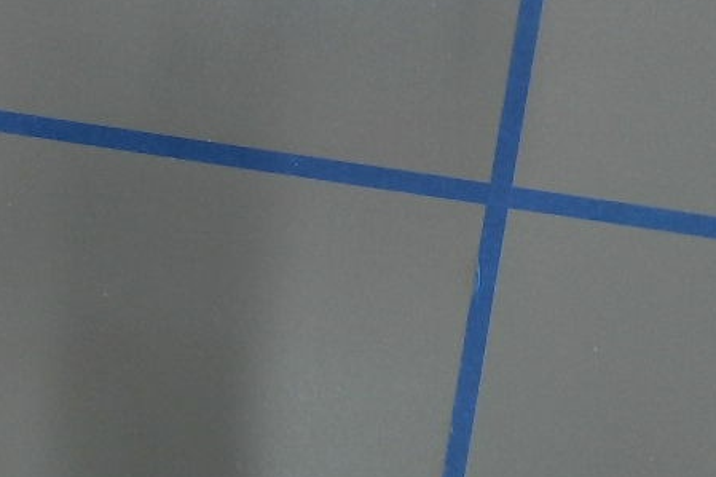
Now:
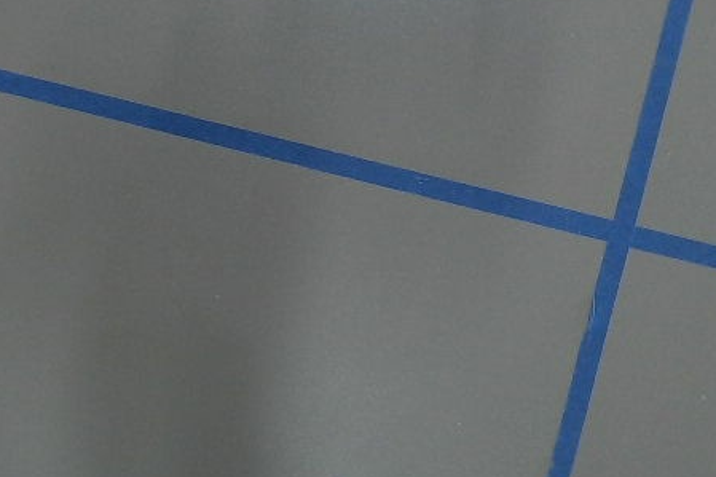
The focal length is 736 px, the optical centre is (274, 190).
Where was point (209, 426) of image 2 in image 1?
[113, 421]
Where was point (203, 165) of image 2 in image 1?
[83, 165]
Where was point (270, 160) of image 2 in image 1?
[149, 154]
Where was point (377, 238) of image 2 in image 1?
[260, 222]
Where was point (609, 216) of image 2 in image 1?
[487, 179]
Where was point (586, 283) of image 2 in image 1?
[469, 247]
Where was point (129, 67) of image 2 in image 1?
[3, 76]
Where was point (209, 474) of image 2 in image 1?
[118, 468]
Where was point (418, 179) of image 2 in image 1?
[296, 160]
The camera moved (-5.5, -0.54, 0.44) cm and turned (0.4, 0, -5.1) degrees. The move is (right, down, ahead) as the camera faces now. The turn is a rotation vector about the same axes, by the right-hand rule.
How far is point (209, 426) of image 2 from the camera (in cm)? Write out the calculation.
Match in image 1: (113, 421)
Lens distortion: small
Without the rotation = (113, 421) rotated by (-0.4, 0, 5.1) degrees = (92, 411)
Parallax in x = 92 − 209 = -117 px
Pixels from centre = 92 − 274 = -182 px
Depth = (focal length × move right − pixels from centre × move ahead) ÷ parallax = (736 × (-5.5) − (-182) × 0.44) ÷ (-117) = (-4048 − (-80.08)) ÷ (-117) = -3967.92 ÷ (-117) = 33.9 cm
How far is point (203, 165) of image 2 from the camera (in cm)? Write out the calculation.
Match in image 1: (83, 165)
Lens distortion: small
Without the rotation = (83, 165) rotated by (-0.4, 0, 5.1) degrees = (86, 153)
Parallax in x = 86 − 203 = -117 px
Pixels from centre = 86 − 274 = -188 px
Depth = (focal length × move right − pixels from centre × move ahead) ÷ parallax = (736 × (-5.5) − (-188) × 0.44) ÷ (-117) = (-4048 − (-82.72)) ÷ (-117) = -3965.28 ÷ (-117) = 33.9 cm
